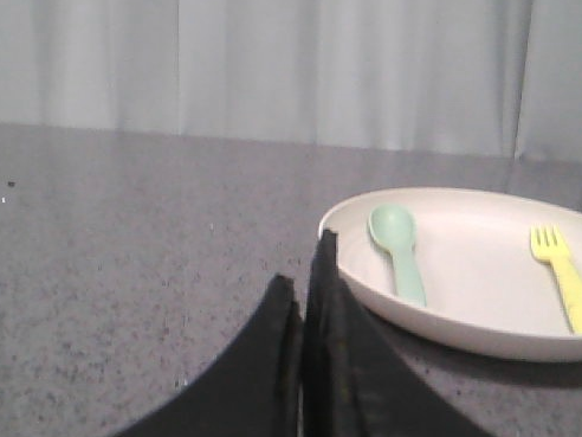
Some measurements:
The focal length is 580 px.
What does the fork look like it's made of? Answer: It looks like plastic.
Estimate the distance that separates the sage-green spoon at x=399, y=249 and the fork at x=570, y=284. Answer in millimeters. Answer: Around 111 mm.
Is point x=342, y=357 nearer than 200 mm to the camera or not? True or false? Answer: True.
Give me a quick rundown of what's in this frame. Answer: A dark gripper reaches over a speckled gray surface toward a shallow pale dish holding a light green spoon and a yellow fork, with a white curtain-like backdrop behind.
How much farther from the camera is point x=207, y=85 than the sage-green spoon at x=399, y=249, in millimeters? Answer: Around 342 mm.
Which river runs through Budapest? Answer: The Danube
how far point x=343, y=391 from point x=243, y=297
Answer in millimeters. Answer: Around 286 mm.
